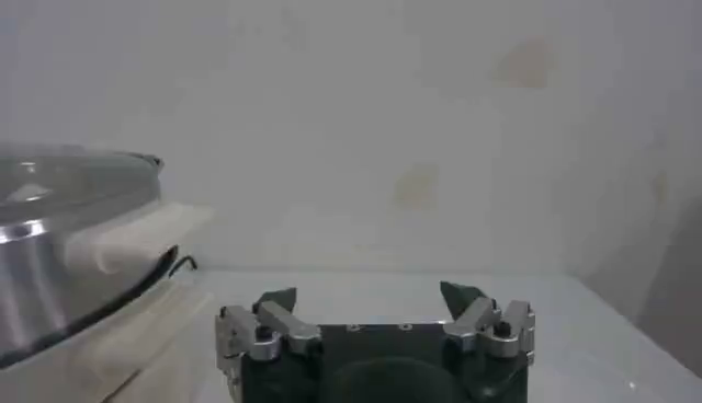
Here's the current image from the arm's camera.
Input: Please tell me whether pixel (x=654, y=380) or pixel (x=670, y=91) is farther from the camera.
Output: Pixel (x=670, y=91)
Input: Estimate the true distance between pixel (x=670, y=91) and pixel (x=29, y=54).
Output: Approx. 927mm
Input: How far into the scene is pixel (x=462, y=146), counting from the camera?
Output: Approx. 533mm
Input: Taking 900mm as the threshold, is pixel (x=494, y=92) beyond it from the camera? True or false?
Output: False
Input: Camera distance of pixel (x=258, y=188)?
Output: Approx. 564mm
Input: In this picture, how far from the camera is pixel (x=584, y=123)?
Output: Approx. 517mm
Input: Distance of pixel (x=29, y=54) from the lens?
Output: Approx. 520mm
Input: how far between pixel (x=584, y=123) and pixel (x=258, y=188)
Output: Approx. 498mm
